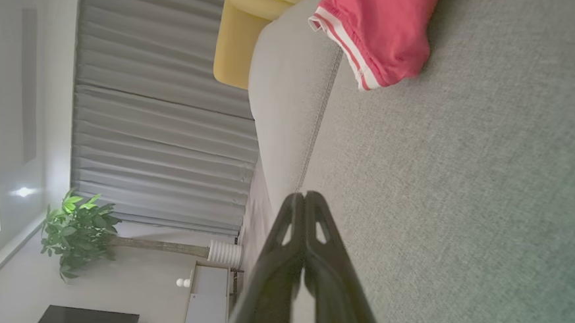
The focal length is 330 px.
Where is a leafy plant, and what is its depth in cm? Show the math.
Pixel: (79, 225)
Edge pixels: (63, 199), (92, 261)
Size in the image = √((92 − 63)² + (261 − 199)²) = 68 px
Real size ≈ 69.4 cm
Depth = focal length × real size / size in the image = 330 × 69.4 / 68 = 336.8 cm
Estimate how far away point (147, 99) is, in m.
3.518
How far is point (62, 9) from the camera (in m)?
3.006
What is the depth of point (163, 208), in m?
4.000
